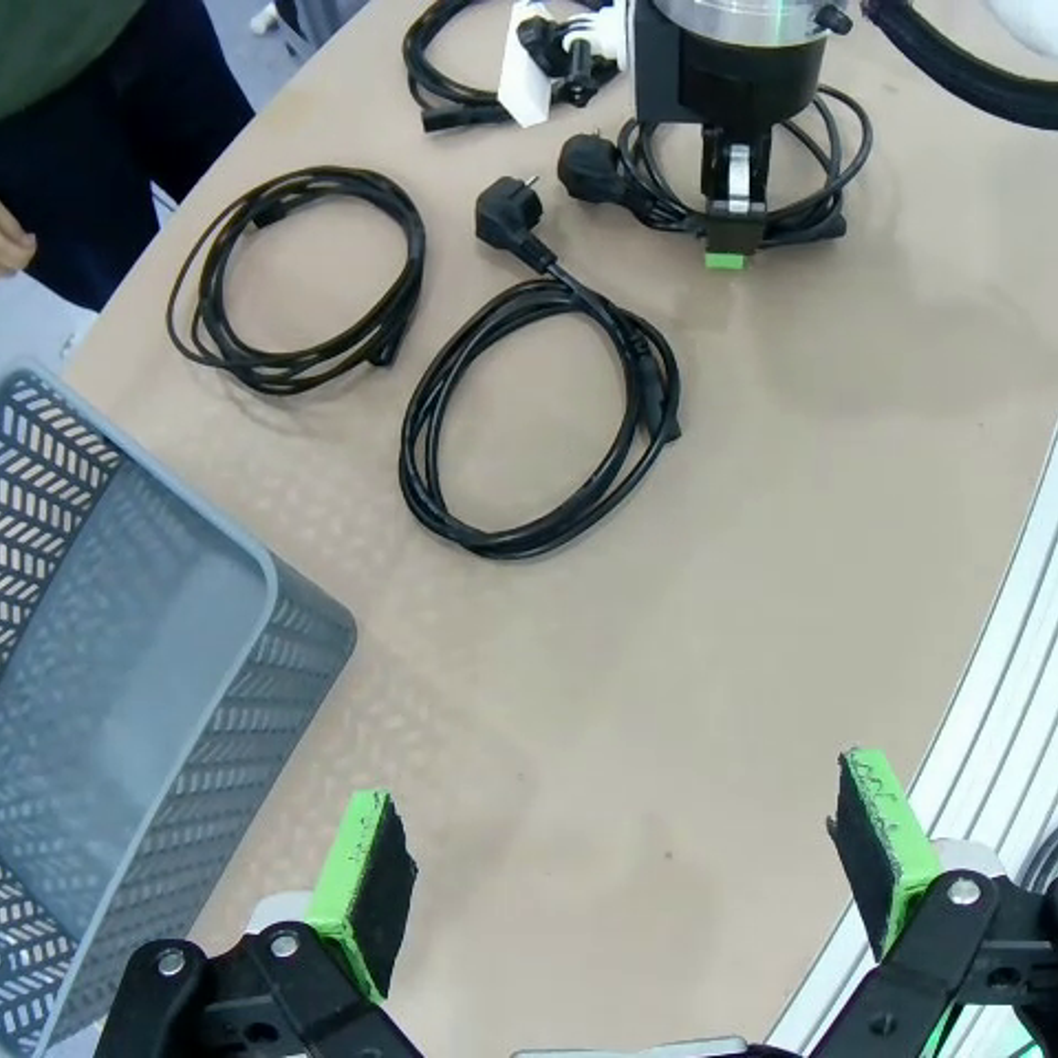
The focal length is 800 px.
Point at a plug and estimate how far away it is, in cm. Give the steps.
Location: (505, 208)
Opposite edges: (477, 238), (539, 220)
Apparent size = √((539 − 477)² + (238 − 220)²) = 65 px
True size ≈ 3.8 cm
Distance = focal length × true size / apparent size = 800 × 3.8 / 65 = 46.8 cm
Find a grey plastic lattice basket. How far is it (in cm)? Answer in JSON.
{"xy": [128, 666], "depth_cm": 40.5}
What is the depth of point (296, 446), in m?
0.44
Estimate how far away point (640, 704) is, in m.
0.41
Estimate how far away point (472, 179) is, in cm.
47.7
